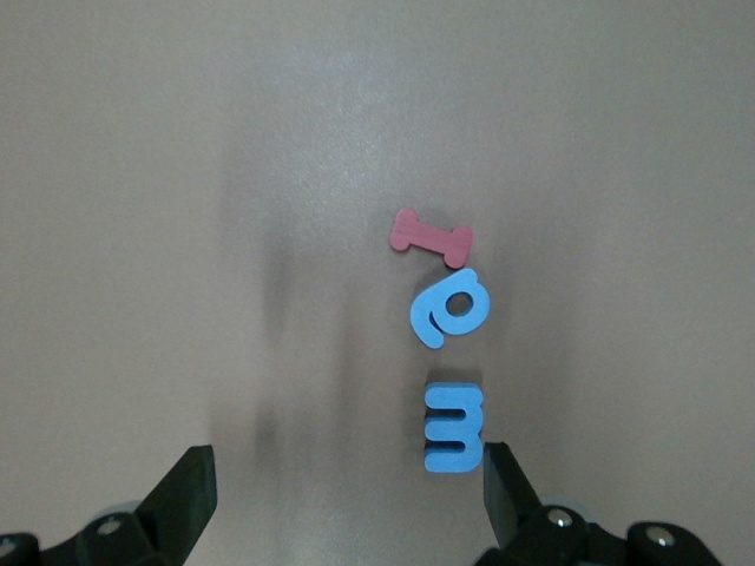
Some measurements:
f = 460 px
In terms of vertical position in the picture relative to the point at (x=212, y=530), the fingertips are further up.
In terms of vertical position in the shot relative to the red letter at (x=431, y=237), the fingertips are further down.
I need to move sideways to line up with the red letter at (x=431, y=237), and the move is 0.032 m to the right.
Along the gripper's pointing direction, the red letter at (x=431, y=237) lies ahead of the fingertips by 0.029 m.
